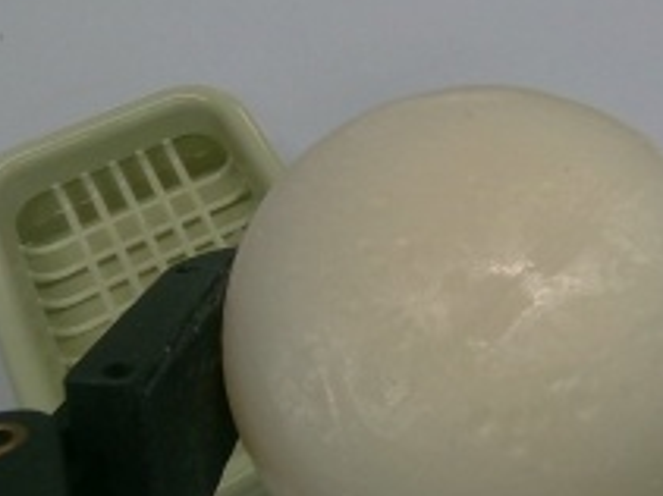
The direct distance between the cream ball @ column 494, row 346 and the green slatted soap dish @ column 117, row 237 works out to 16.3 cm.
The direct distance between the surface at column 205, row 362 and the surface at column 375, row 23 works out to 22.0 cm.
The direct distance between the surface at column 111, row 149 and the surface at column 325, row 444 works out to 16.6 cm.
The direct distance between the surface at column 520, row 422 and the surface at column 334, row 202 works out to 3.2 cm.
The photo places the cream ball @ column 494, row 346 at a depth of 6.7 cm.
